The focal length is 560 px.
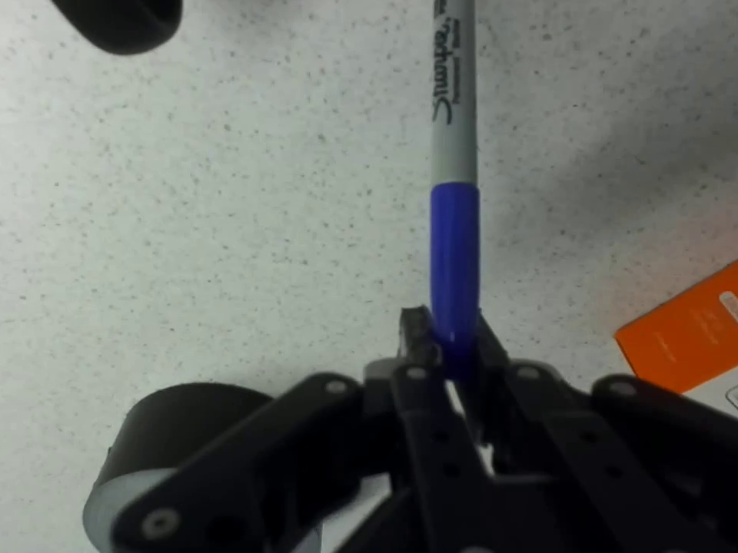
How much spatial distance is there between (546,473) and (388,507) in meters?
0.030

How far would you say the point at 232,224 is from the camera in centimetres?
21.9

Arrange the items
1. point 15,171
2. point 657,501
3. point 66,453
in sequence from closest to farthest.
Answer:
point 657,501, point 15,171, point 66,453

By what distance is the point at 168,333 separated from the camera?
253 millimetres

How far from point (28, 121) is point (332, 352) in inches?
5.97

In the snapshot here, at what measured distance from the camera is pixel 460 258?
150mm

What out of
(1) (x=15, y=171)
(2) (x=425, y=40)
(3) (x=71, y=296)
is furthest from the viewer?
(3) (x=71, y=296)

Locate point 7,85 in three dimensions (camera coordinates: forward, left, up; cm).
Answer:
(18.9, 12.6, 6.6)

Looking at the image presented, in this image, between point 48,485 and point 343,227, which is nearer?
point 343,227

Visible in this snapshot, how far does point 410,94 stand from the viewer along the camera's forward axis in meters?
0.188

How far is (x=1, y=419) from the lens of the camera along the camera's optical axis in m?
0.293

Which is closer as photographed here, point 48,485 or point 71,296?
point 71,296

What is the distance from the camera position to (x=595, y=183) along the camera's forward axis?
205 mm

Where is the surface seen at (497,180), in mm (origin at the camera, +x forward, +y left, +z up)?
(205, -46, 34)

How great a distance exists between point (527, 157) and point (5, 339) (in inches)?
9.68

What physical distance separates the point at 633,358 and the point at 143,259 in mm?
203

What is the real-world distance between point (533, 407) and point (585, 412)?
1.0 cm

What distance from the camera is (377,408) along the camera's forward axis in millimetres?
123

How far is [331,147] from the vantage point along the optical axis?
7.85 inches

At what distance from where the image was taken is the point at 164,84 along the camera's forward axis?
0.188 meters

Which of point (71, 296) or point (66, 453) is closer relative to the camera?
point (71, 296)

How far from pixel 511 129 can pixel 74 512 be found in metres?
0.340

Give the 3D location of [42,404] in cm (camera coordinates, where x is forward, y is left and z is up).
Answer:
(28.5, 17.0, -6.7)
